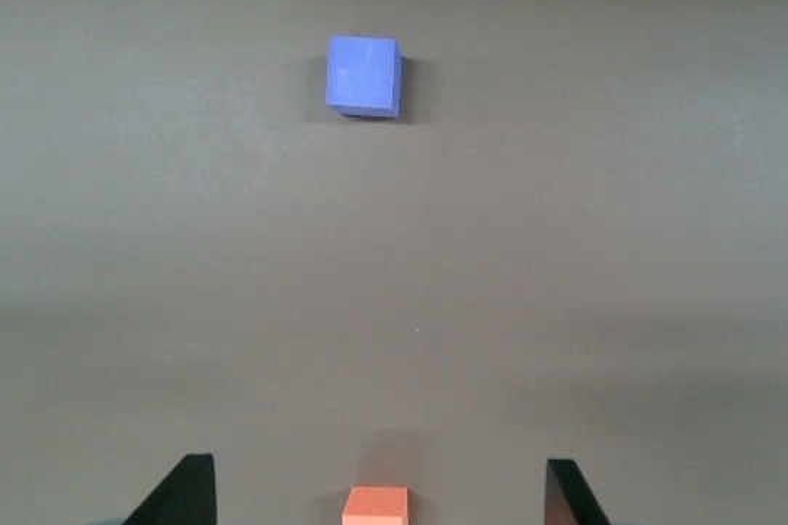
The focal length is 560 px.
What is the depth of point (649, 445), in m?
0.589
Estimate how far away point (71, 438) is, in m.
0.616
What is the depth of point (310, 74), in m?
0.557
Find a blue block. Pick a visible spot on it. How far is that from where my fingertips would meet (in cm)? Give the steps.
Where the fingertips would meet: pixel (385, 468), depth ≈ 16.4 cm
Blue block: pixel (365, 64), depth ≈ 49.5 cm
Ahead = object depth - fingertip depth = 49.5 - 16.4 = 33.1 cm
Right of the fingertips ≈ -3.9 cm
Down from the fingertips ≈ -23.5 cm
Straight-line distance = sqrt(ahead^2 + right^2 + down^2) = sqrt(33.1^2 + (-3.9)^2 + (-23.5)^2) = 40.8 cm
